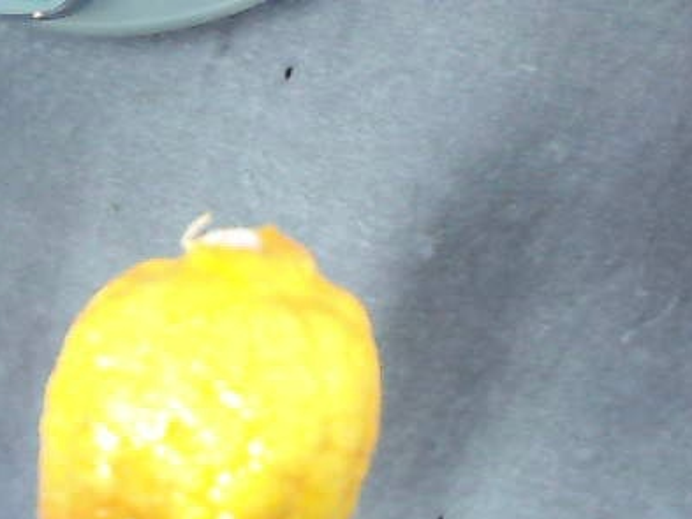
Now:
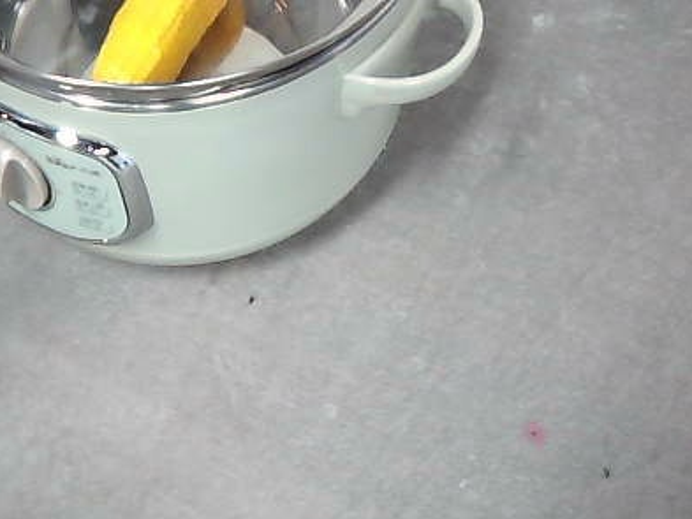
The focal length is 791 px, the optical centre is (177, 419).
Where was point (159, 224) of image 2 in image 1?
out of view
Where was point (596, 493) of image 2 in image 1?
out of view
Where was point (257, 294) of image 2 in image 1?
[297, 62]
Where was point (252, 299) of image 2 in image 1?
[289, 72]
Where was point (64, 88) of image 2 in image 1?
out of view
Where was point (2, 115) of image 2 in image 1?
out of view
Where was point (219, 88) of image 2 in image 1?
out of view
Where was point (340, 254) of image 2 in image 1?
out of view
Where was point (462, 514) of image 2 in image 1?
[626, 383]
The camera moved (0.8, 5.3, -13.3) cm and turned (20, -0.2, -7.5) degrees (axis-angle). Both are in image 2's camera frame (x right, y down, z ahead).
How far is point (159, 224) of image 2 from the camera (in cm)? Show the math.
Match in image 1: out of view, so can't triangulate
Depth ≈ 38.3 cm
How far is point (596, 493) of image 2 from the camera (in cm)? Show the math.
Match in image 1: out of view, so can't triangulate
Depth ≈ 38.2 cm
